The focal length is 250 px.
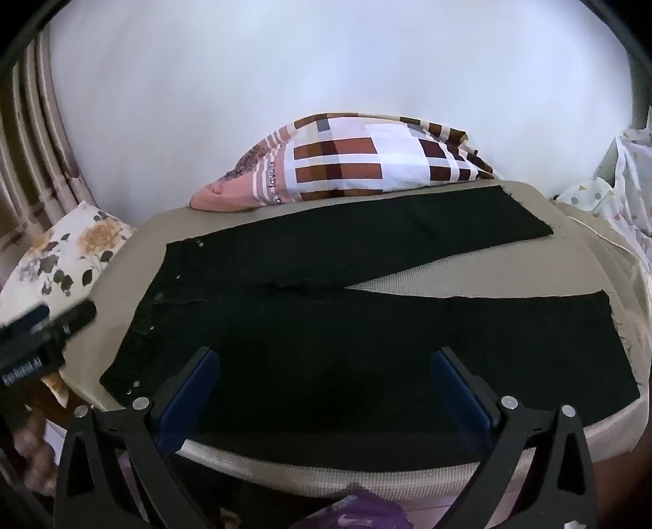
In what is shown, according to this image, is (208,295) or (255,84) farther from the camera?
(255,84)

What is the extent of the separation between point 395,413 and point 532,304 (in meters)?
0.22

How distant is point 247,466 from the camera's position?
17.6 centimetres

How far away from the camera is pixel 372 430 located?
0.615ft

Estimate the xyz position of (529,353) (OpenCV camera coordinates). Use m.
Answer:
(0.223, 0.083, 0.197)

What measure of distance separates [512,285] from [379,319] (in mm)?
196

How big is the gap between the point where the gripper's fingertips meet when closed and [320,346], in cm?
13.3

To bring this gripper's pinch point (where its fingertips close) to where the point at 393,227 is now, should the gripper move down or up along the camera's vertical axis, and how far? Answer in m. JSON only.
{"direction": "up", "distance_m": 0.116}

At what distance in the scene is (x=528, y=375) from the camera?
0.593 feet

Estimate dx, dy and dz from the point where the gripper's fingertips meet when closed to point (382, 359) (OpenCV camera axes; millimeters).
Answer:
(56, 46, 107)

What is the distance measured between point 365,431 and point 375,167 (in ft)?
1.42

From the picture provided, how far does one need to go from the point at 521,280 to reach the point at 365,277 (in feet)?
0.74

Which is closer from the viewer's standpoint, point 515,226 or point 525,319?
point 525,319

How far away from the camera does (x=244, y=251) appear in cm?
41.3

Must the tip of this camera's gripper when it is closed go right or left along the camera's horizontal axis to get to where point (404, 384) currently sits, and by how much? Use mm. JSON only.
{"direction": "right", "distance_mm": 73}

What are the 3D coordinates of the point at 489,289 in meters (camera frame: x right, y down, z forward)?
(0.212, 0.017, 0.273)

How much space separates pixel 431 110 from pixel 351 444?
26.66 inches

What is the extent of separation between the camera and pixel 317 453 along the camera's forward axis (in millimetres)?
180

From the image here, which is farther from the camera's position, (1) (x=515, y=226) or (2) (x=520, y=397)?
(1) (x=515, y=226)

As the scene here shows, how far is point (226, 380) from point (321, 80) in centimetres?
63.6

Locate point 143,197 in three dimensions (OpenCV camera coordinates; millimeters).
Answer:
(-696, -306, 749)

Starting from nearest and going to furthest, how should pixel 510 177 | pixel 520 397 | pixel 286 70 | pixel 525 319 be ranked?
pixel 520 397, pixel 525 319, pixel 286 70, pixel 510 177

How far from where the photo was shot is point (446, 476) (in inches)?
5.59

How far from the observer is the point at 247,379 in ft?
0.79

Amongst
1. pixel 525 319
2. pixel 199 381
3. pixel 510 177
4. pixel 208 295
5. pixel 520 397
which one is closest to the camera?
pixel 199 381

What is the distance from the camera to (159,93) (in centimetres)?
47.3

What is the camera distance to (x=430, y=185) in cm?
46.5
